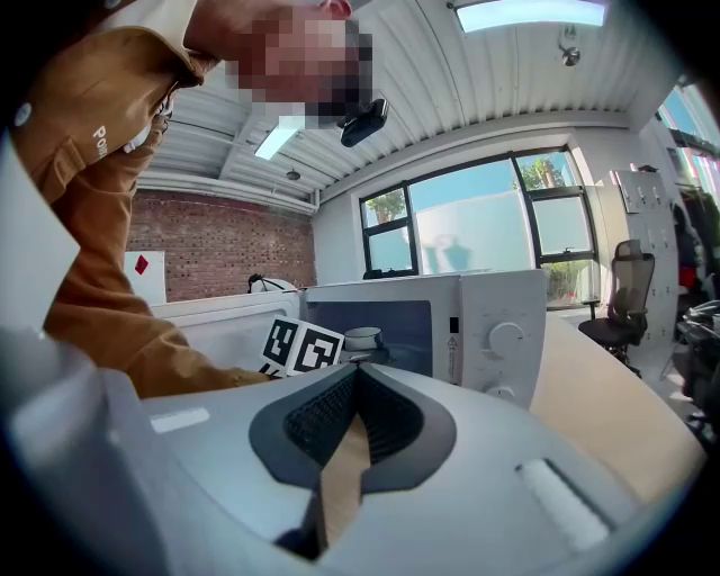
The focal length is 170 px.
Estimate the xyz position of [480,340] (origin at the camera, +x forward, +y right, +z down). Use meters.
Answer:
(0.176, 0.144, 0.066)

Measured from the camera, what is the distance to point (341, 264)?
10.152ft

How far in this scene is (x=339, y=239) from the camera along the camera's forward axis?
3.071 metres

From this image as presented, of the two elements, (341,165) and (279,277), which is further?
(279,277)

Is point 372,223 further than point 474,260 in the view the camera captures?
Yes

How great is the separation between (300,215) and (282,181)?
818 millimetres

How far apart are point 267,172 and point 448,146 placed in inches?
108.15

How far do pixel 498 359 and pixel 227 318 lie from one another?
1.412ft

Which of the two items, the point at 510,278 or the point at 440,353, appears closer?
the point at 510,278

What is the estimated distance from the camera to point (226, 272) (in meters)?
2.210

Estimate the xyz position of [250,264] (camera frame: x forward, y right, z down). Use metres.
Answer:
(2.523, -1.846, -0.343)

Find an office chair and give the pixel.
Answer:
(619, 315)

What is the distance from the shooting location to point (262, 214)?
8.799 ft

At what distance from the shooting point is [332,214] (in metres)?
3.125

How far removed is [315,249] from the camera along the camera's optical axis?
347.4 centimetres

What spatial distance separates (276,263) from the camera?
2.888 metres

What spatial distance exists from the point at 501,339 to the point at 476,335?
3.0 centimetres

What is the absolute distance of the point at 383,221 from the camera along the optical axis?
285.6cm
